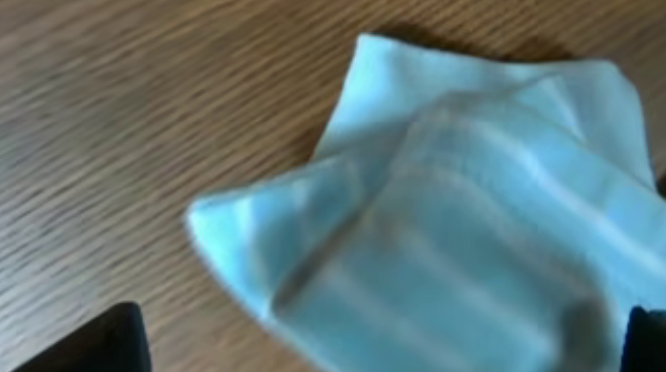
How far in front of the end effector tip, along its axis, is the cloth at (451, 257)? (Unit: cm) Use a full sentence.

The approach-axis offset between the TCP and the cloth is 2.0 cm.

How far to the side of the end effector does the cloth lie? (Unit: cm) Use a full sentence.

The sideways correction needed to align the end effector with the cloth is 0.9 cm to the right.

